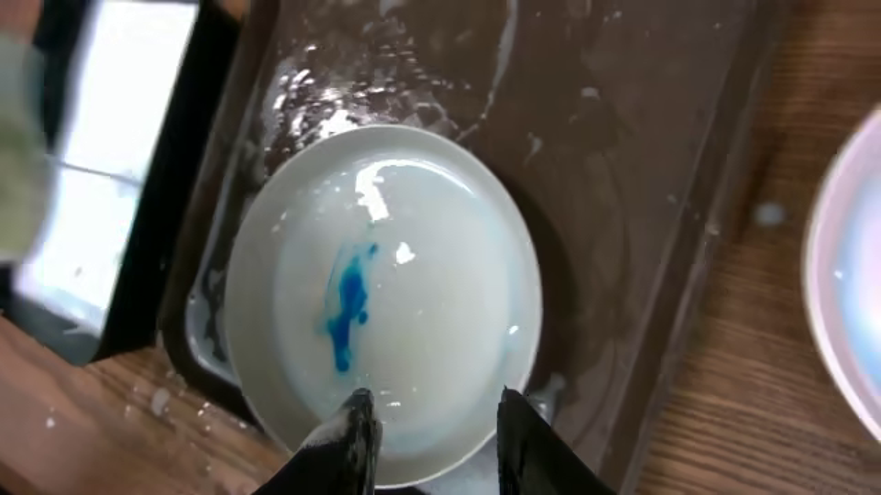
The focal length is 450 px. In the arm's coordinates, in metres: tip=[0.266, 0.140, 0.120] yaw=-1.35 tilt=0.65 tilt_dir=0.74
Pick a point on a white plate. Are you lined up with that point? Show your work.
White plate: at (383, 288)
Going straight down, the gripper lands at: (528, 353)
Offset right in the picture ≈ -0.081 m
Offset up in the picture ≈ 0.031 m
Picture right, in the arm's axes = (cos(yaw), sin(yaw)) = (cos(-1.35), sin(-1.35)) = (0.219, -0.976)
Picture up, in the arm's axes = (-sin(yaw), cos(yaw)) = (0.976, 0.219)
Move = offset right × picture right + offset up × picture up = -0.081 × (0.219, -0.976) + 0.031 × (0.976, 0.219) = (0.013, 0.086) m
New position = tip + move = (0.266, 0.140) + (0.013, 0.086) = (0.279, 0.226) m
Length of the move = √(0.013² + 0.086²) = 0.087 m
Lined up (within 0.02 m)? 0.087 ≥ 0.02, so no
